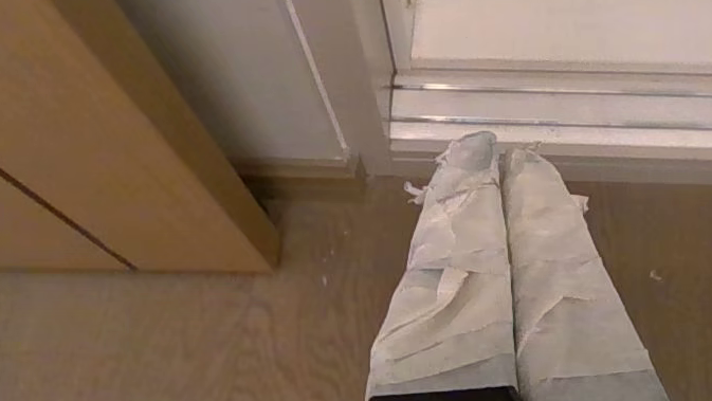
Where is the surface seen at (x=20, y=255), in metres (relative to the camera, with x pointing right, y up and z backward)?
(-0.351, -0.058, -0.772)

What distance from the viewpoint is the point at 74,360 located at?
2.560 ft

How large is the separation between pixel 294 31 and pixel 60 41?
0.675 ft

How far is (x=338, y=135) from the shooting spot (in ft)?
2.368

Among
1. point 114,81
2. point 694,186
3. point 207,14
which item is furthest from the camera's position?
point 694,186

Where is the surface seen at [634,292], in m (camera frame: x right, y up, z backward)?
(0.295, -0.097, -0.705)

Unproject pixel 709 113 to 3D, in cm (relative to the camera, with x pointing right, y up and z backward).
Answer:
(37.9, 9.3, -70.3)

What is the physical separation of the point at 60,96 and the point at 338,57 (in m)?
0.229

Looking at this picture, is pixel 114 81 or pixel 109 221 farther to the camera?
pixel 109 221

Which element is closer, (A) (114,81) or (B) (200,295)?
(A) (114,81)

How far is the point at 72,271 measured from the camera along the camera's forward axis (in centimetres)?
82.7

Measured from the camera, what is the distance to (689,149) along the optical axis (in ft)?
2.287

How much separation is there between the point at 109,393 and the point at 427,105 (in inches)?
18.02

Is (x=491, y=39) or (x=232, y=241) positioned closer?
(x=232, y=241)

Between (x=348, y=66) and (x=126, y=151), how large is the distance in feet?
0.664

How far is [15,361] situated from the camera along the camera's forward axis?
31.17 inches

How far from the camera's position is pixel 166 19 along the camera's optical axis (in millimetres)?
560

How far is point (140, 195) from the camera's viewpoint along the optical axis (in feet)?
1.953

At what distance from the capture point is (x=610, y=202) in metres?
0.752

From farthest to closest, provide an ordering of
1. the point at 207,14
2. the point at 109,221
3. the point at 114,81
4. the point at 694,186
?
the point at 694,186
the point at 109,221
the point at 207,14
the point at 114,81

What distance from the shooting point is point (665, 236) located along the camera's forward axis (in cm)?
72.6

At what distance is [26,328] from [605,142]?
0.666 metres

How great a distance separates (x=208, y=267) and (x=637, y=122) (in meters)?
0.485
